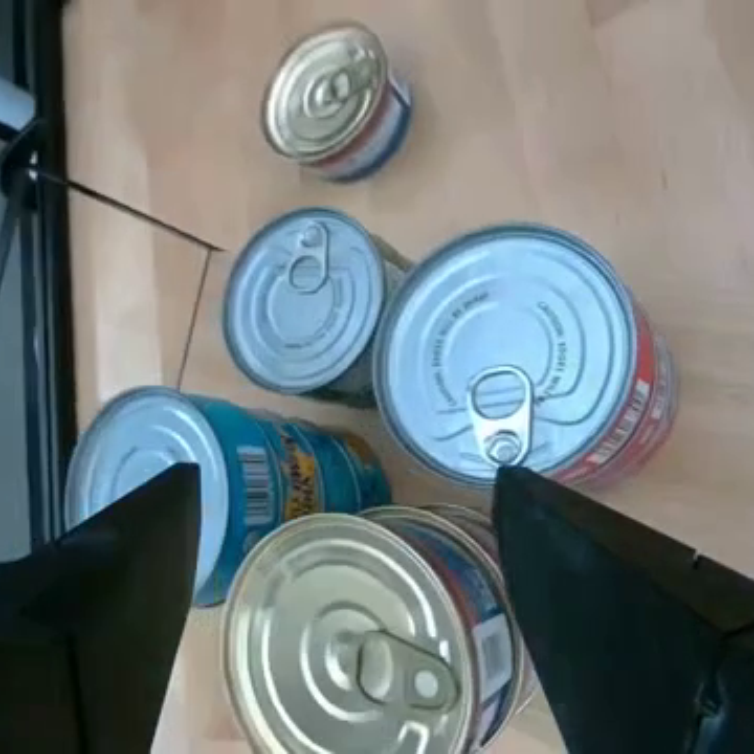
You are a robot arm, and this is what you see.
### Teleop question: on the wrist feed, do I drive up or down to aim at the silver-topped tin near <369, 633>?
Go down.

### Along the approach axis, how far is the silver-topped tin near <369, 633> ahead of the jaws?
About 5.9cm along the axis.

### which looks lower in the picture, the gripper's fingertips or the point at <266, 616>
The point at <266, 616> is lower in the picture.

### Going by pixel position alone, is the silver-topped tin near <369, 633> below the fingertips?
Yes.

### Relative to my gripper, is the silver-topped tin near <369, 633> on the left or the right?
My answer: right.

